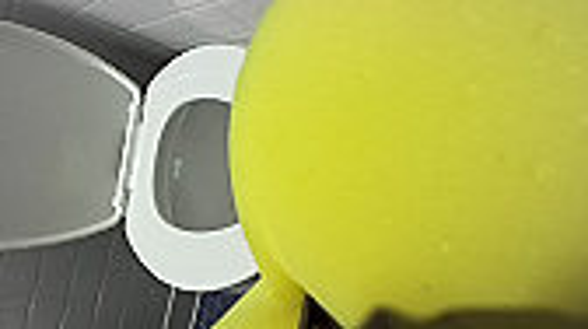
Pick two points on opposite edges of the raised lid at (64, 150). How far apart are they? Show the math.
Physical size ≈ 35.0 cm
Edge pixels: (64, 43), (64, 239)
Apparent size = 239 − 43 = 196 px
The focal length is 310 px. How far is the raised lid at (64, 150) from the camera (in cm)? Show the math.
Depth = focal length × physical size ÷ apparent size = 310 × 35.0 ÷ 196 = 55.4 cm
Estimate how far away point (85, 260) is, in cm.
82.4
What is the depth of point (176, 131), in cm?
57.2
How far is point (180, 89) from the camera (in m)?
0.538
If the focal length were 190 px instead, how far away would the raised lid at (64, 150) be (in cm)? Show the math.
Depth = focal length × physical size ÷ apparent size = 190 × 35.0 ÷ 196 = 33.9 cm
